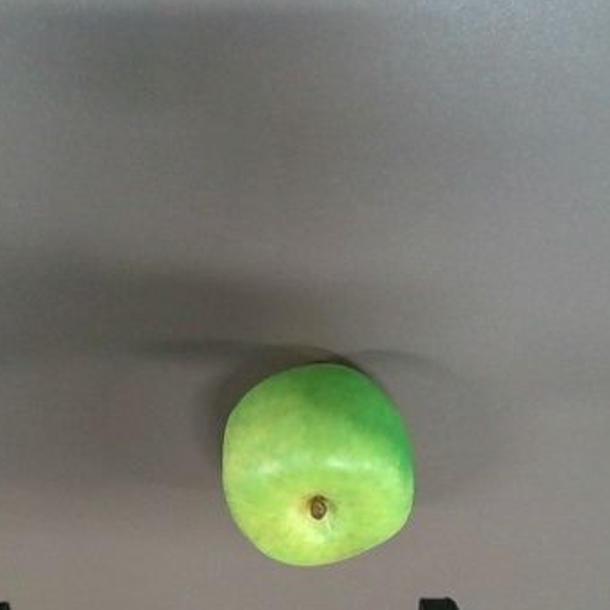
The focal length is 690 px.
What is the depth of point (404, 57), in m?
0.249
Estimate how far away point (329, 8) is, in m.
0.244
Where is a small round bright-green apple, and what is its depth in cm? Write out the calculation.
Location: (315, 443)
Edges: (292, 368), (340, 558)
Size in pixels = √((340 - 292)² + (558 - 368)²) = 196 px
Real size ≈ 8.0 cm
Depth = focal length × real size / size in pixels = 690 × 8.0 / 196 = 28.2 cm
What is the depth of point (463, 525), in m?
0.345
